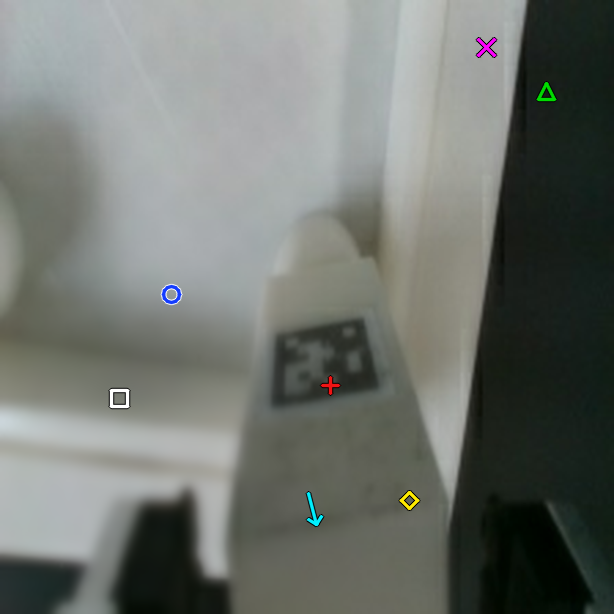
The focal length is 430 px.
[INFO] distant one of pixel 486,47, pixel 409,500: pixel 486,47
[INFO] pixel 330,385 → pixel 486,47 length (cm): 7
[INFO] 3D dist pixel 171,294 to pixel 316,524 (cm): 10
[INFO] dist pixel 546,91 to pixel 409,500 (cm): 12
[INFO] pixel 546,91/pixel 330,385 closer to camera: pixel 330,385
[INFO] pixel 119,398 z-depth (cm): 14
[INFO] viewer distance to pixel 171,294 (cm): 15
